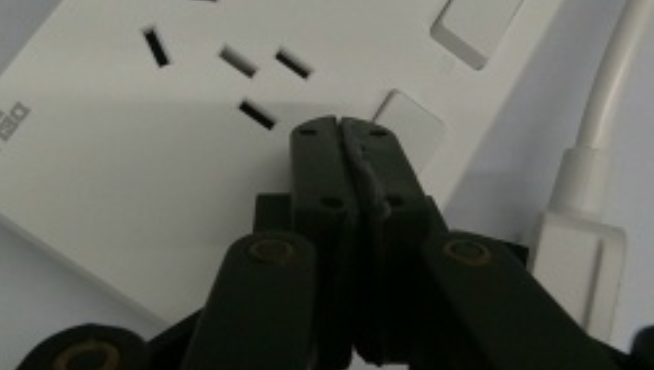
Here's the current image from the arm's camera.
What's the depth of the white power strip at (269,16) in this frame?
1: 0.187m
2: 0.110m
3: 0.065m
2: 0.110m
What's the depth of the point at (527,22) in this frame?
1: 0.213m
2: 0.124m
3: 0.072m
2: 0.124m
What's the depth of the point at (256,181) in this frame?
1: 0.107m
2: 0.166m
1: 0.107m
